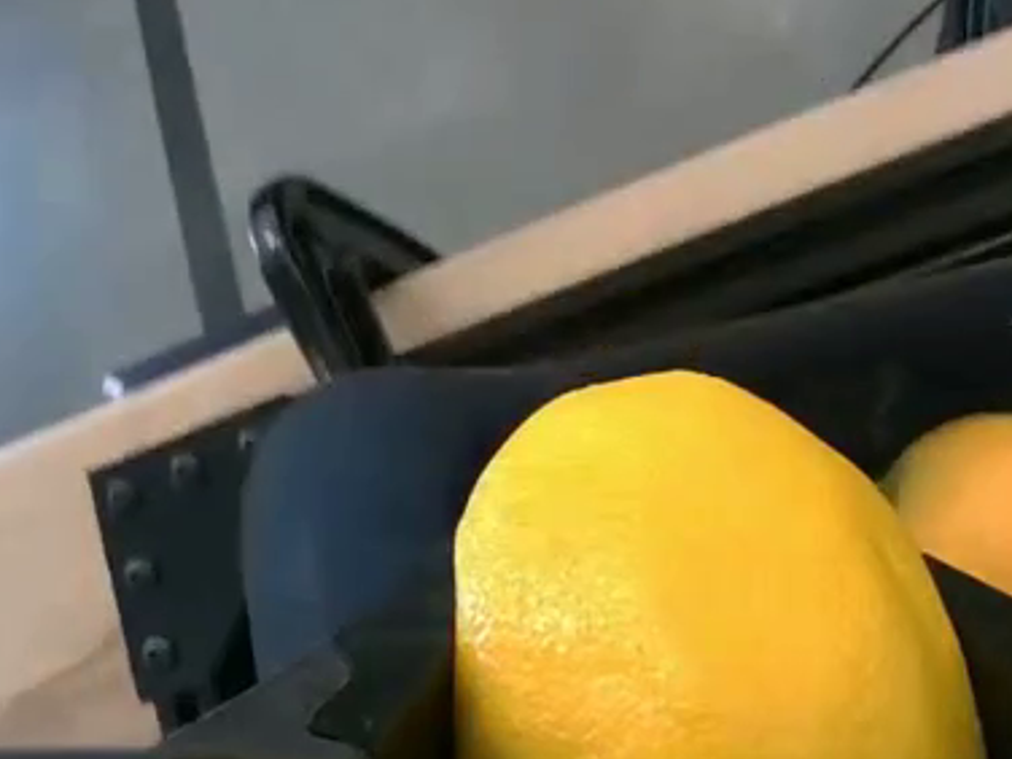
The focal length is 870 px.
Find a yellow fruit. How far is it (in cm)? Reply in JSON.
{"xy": [719, 730], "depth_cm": 6.5}
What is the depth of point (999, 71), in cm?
18.3
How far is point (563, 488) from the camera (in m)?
0.078
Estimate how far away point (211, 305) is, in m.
1.321
